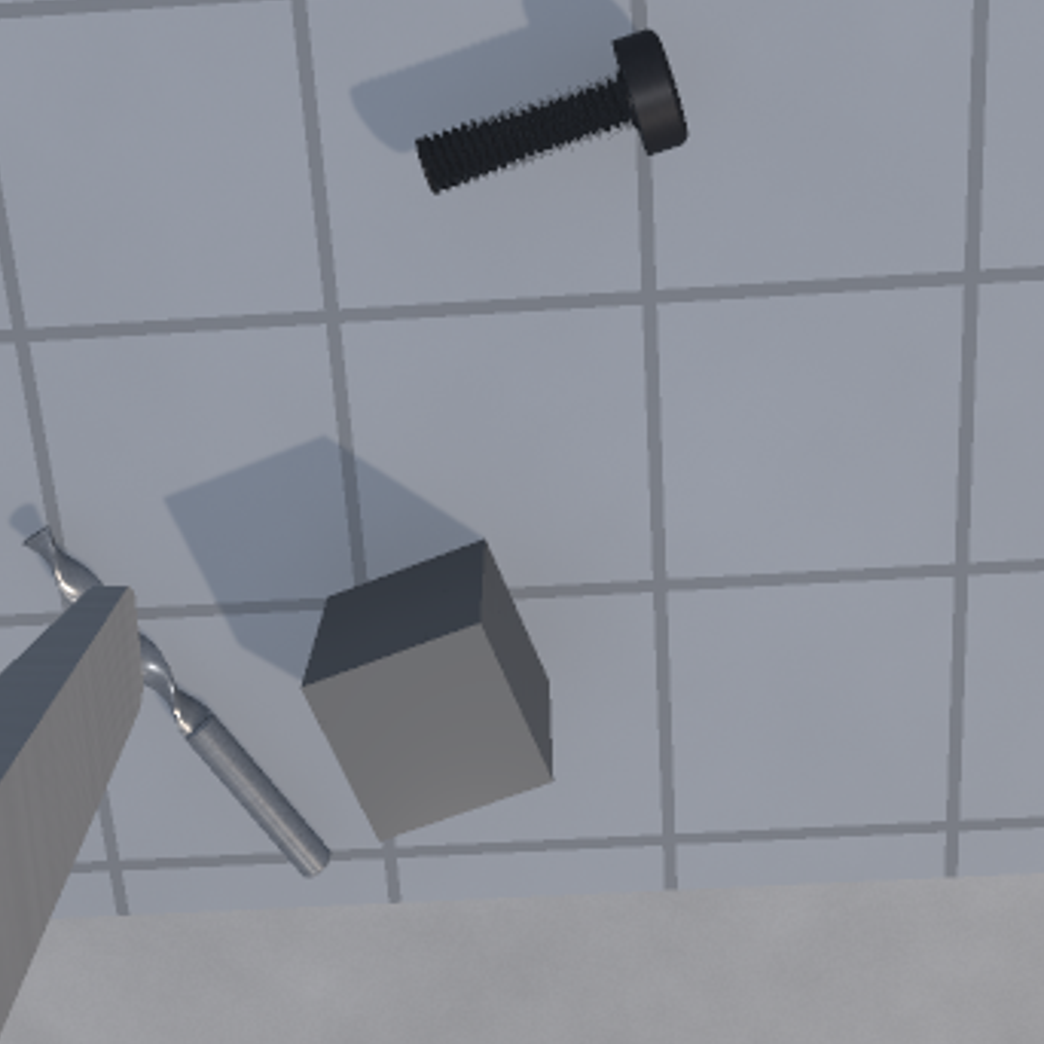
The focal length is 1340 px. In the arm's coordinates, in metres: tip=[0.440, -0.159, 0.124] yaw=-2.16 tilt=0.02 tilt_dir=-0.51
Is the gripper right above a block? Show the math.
Block: pixel (431, 691)
Where the gripper would land: (570, 333)
Gap right in the image ≈ -0.023 m
Gap up in the image ≈ -0.052 m
Image right, in the arm's axes = (cos(yaw), sin(yaw)) = (cos(-2.16), sin(-2.16)) = (-0.556, -0.831)
Image up, in the arm's axes = (-sin(yaw), cos(yaw)) = (0.831, -0.556)
Move = gap right × image right + gap up × image up = -0.023 × (-0.556, -0.831) + (-0.052) × (0.831, -0.556) = (-0.030, 0.048) m
Target = tip + move = (0.440, -0.159) + (-0.030, 0.048) = (0.410, -0.111) m
Length of the move = √((-0.030)² + 0.048²) = 0.057 m
Lined up (within 0.02 m)? 0.057 ≥ 0.02, so no
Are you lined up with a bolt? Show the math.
Bolt: pixel (566, 120)
Where the gripper would land: (570, 333)
Gap right in the image ≈ -0.002 m
Gap up in the image ≈ 0.039 m
Image right, in the arm's axes = (cos(yaw), sin(yaw)) = (cos(-2.16), sin(-2.16)) = (-0.556, -0.831)
Image up, in the arm's axes = (-sin(yaw), cos(yaw)) = (0.831, -0.556)
Move = gap right × image right + gap up × image up = -0.002 × (-0.556, -0.831) + 0.039 × (0.831, -0.556) = (0.034, -0.020) m
Target = tip + move = (0.440, -0.159) + (0.034, -0.020) = (0.474, -0.179) m
Length of the move = √(0.034² + (-0.020)²) = 0.039 m
Lined up (within 0.02 m)? 0.039 ≥ 0.02, so no
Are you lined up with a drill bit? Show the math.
Drill bit: pixel (203, 731)
Where the gripper would land: (570, 333)
Gap right in the image ≈ -0.068 m
Gap up in the image ≈ -0.075 m
Image right, in the arm's axes = (cos(yaw), sin(yaw)) = (cos(-2.16), sin(-2.16)) = (-0.556, -0.831)
Image up, in the arm's axes = (-sin(yaw), cos(yaw)) = (0.831, -0.556)
Move = gap right × image right + gap up × image up = -0.068 × (-0.556, -0.831) + (-0.075) × (0.831, -0.556) = (-0.025, 0.098) m
Target = tip + move = (0.440, -0.159) + (-0.025, 0.098) = (0.415, -0.061) m
Length of the move = √((-0.025)² + 0.098²) = 0.101 m
Lined up (within 0.02 m)? 0.101 ≥ 0.02, so no
